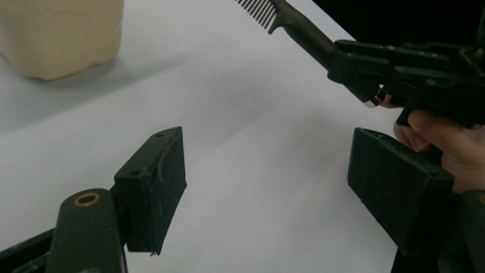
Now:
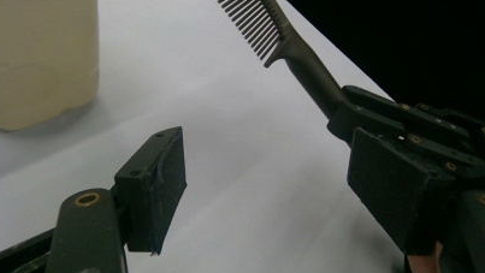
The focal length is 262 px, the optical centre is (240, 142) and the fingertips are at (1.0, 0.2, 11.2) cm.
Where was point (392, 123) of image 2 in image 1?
[379, 60]
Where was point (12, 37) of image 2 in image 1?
out of view
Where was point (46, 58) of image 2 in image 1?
[83, 6]
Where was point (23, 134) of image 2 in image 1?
[57, 84]
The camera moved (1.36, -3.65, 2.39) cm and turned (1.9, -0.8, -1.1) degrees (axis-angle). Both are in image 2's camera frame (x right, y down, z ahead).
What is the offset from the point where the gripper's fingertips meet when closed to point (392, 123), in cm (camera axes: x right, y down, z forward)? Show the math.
In image 1: (379, 60)
Lens distortion: small
Without the rotation = (379, 60) rotated by (-1.9, 0.8, 1.1) degrees = (384, 72)
Parallax in y = 72 - 123 = -51 px
Pixels from centre = 72 - 142 = -70 px
Depth = (focal length · move down - pixels from centre · move ahead) / parallax = (262 · (-3.65) - (-70) · 2.39) / (-51) = (-956.3 - (-167.3)) / (-51) = -789 / (-51) = 15.5 cm
Right of the camera = (x - centre x) · depth / focal length = (392 - 240) · 15.5 / 262 = 9.0 cm
Down from the camera = (y - centre y) · depth / focal length = (123 - 142) · 15.5 / 262 = -1.1 cm
Offset = (right, down, depth) - fingertips = (9.0, -1.1, 15.5) - (1.0, 0.2, 11.2) = (8.0, -1.3, 4.3) cm
If I closed now, would that point be between the fingertips? no
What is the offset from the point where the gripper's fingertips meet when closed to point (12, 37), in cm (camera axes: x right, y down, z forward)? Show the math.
In image 1: out of view, so can't triangulate
Estimated depth ≈ 12.9 cm
Right of the camera = (x - centre x) · depth / focal length = (12 - 240) · 12.9 / 262 = -11.2 cm
Down from the camera = (y - centre y) · depth / focal length = (37 - 142) · 12.9 / 262 = -5.2 cm
Offset = (right, down, depth) - fingertips = (-11.2, -5.2, 12.9) - (1.0, 0.2, 11.2) = (-12.2, -5.4, 1.7) cm
If I closed now, would that point be between the fingertips? no
